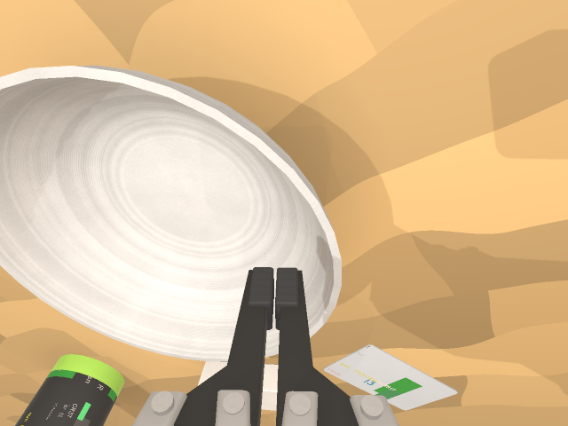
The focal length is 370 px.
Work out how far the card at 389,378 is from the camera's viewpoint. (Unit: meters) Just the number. 0.273
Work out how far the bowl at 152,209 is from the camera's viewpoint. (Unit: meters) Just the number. 0.193
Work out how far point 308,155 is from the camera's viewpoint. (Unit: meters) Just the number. 0.161
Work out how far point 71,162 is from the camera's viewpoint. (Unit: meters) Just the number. 0.169
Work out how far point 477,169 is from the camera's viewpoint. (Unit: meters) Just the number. 0.152
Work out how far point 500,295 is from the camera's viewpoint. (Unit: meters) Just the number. 0.198
